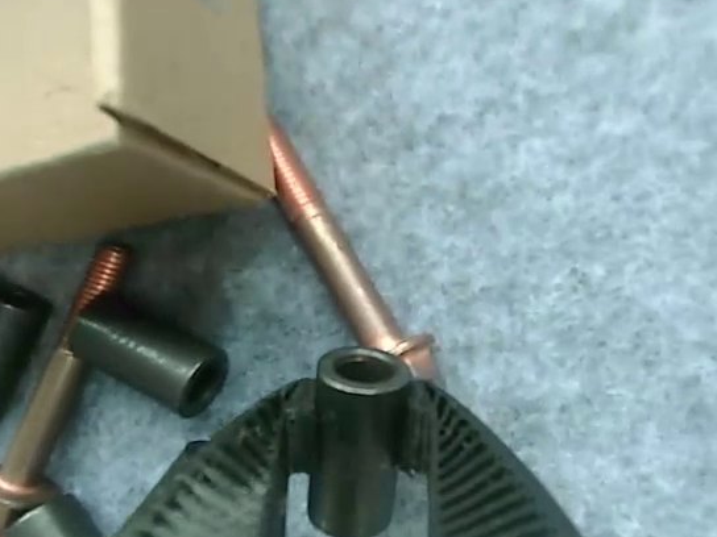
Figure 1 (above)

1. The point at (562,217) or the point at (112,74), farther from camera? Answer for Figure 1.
the point at (562,217)
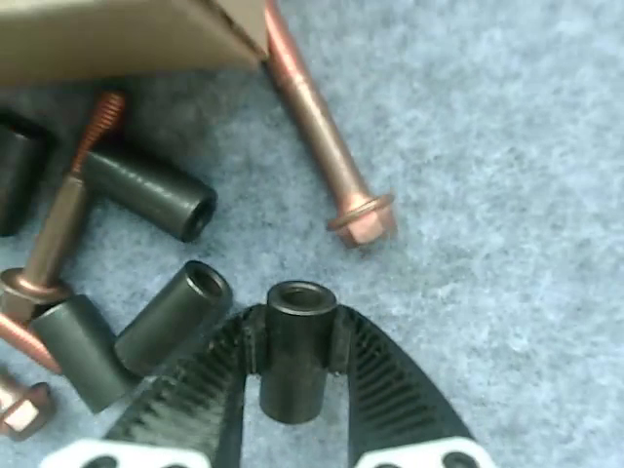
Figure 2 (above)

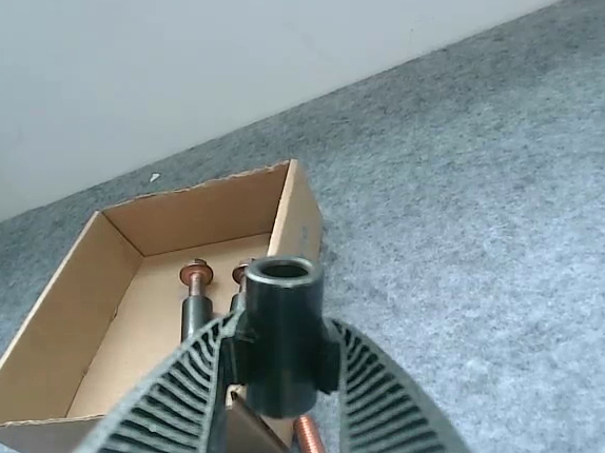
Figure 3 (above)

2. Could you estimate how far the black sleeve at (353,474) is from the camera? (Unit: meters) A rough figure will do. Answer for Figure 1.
0.11 meters
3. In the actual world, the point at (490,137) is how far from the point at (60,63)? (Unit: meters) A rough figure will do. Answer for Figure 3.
0.36 meters
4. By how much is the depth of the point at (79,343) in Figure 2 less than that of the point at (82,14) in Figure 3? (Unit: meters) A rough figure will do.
0.26 meters
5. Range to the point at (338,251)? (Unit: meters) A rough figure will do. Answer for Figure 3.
0.29 meters
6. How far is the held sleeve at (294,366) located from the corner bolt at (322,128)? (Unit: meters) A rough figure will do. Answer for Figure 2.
0.06 meters
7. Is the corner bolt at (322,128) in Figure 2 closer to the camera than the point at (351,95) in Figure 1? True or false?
true
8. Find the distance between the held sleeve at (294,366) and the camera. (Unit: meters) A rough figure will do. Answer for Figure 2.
0.11 meters
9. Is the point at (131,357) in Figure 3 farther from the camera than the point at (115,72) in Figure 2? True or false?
true
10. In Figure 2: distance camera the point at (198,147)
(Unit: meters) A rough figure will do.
0.13 meters
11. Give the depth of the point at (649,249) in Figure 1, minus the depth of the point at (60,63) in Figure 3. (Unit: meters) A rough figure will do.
-0.30 meters
